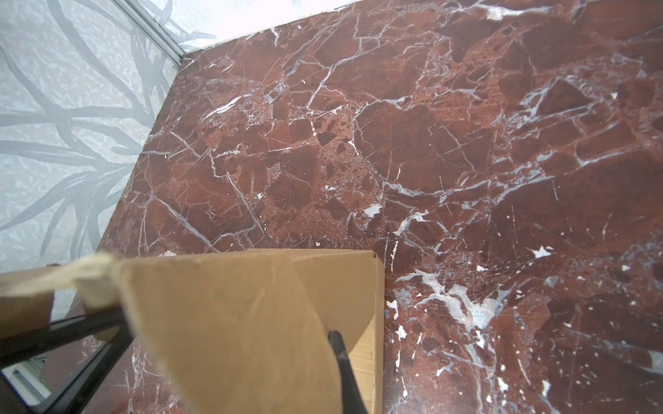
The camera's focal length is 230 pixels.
Prompt: is the surface at column 418, row 57 further away than 20 centimetres from cam
(Y/N)
Response: Y

Prompt: is the surface at column 137, row 134 further away than 25 centimetres from cam
(Y/N)
Response: Y

Prompt: is the surface at column 536, row 189 further away than 40 centimetres from cam
(Y/N)
Response: N

Prompt: is the surface at column 79, row 132 further away than 80 centimetres from cam
(Y/N)
Response: N

Prompt: is the surface at column 228, row 70 further away than 110 centimetres from cam
(Y/N)
Response: N

